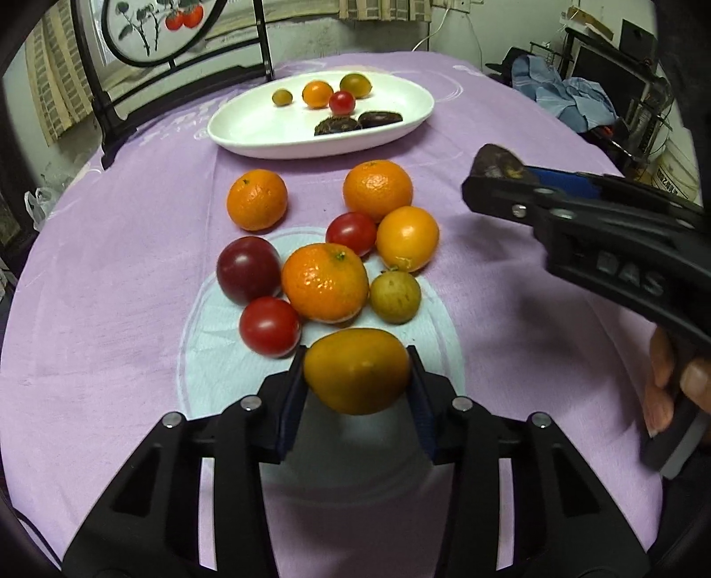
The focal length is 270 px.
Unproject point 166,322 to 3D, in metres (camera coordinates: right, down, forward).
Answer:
(-0.121, 0.025, 0.144)

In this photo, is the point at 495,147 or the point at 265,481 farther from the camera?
the point at 495,147

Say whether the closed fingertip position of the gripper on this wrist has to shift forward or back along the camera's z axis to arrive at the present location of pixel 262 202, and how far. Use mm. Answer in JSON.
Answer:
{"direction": "forward", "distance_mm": 31}

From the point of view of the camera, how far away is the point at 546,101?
0.632m

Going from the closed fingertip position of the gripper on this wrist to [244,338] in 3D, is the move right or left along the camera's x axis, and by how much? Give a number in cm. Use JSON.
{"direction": "left", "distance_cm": 5.2}

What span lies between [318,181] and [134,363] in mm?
193

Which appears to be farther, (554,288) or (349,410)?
(554,288)

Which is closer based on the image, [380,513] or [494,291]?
[380,513]

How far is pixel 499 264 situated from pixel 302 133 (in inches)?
8.89

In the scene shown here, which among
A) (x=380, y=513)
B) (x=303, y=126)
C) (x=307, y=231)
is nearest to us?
(x=380, y=513)

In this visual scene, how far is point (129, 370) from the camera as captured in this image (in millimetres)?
124

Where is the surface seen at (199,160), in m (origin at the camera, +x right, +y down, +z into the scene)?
(-0.169, -0.133, 0.242)

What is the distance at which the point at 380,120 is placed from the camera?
215 millimetres

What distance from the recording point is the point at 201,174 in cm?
22.5

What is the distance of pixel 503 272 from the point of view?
0.508 ft

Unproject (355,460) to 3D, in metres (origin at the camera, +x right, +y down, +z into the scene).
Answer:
(0.000, 0.079, 0.103)

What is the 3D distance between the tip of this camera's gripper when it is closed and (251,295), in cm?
6.0

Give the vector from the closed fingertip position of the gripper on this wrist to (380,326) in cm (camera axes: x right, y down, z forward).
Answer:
(1.3, -1.2, 1.0)

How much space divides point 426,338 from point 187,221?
19.9 centimetres

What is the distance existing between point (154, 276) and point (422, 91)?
33.6 cm

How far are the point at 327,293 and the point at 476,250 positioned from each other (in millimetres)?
105

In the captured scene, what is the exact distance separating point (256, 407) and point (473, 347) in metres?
0.109

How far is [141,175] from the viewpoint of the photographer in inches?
9.66

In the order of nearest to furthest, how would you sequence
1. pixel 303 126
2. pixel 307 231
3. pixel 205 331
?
pixel 205 331 → pixel 307 231 → pixel 303 126

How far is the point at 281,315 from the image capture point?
0.394 ft

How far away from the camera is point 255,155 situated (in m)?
0.208

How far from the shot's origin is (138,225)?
0.639ft
